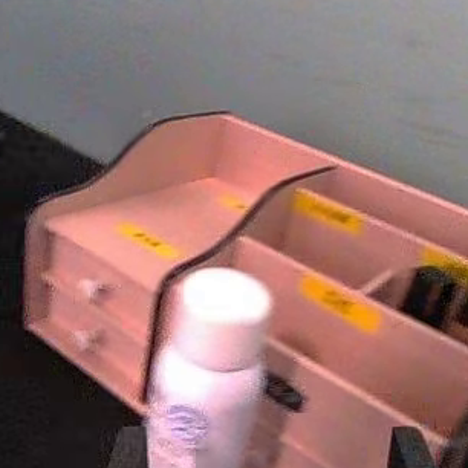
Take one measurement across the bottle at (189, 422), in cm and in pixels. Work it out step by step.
Physical size ≈ 4.3 cm
Opposite edges: (147, 418), (252, 430)
Size in pixels = √((252 - 147)² + (430 - 418)²) = 106 px
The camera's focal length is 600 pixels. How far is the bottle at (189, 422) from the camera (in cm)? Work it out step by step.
Distance from the camera = focal length × physical size / size in pixels = 600 × 4.3 / 106 = 24.3 cm
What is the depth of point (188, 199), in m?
0.458
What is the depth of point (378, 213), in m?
0.430
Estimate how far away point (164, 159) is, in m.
0.452
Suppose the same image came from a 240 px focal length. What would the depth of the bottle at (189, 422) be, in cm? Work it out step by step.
Distance from the camera = focal length × physical size / size in pixels = 240 × 4.3 / 106 = 9.7 cm
